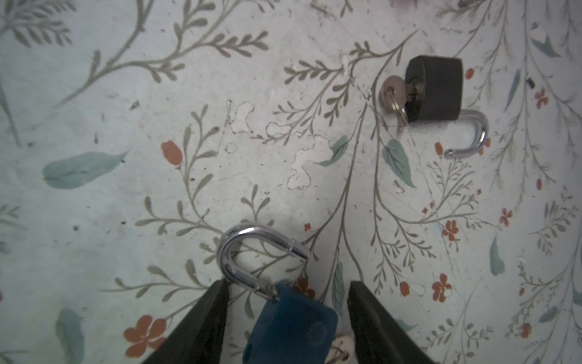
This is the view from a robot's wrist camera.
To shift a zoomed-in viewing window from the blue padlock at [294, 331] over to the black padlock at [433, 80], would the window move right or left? Right.
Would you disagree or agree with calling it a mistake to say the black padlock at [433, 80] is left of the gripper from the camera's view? Agree.
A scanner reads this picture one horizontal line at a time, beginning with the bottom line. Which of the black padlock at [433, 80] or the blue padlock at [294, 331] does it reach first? The blue padlock.
